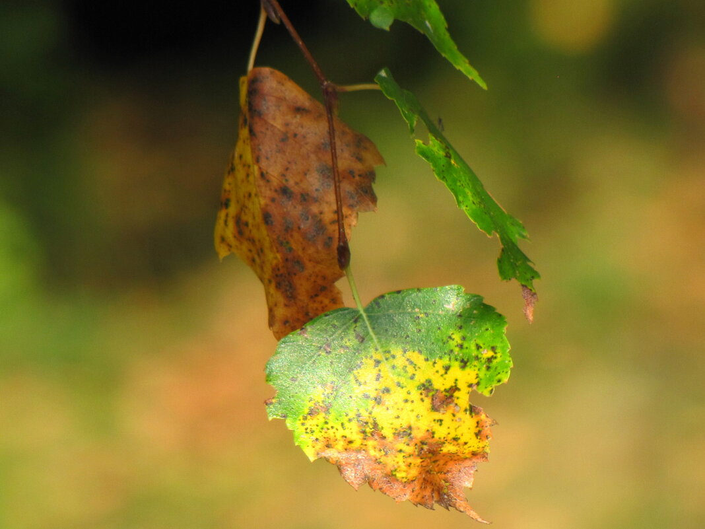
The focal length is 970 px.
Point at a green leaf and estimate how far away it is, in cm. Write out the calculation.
Position in the image: (395, 391)
Endpoints: (268, 404), (505, 381)
Apparent size = sqrt((505 - 268)^2 + (404 - 381)^2) = 238 px
Actual size ≈ 3.8 cm
Distance = focal length * actual size / apparent size = 970 * 3.8 / 238 = 15.5 cm
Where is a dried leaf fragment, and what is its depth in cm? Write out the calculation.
Position in the image: (291, 197)
Endpoints: (280, 72), (296, 328)
Apparent size = sqrt((296 - 280)^2 + (328 - 72)^2) = 256 px
Actual size ≈ 4.5 cm
Distance = focal length * actual size / apparent size = 970 * 4.5 / 256 = 17.1 cm
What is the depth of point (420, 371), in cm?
15.3
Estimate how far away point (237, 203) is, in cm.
17.6
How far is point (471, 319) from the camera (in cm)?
15.4
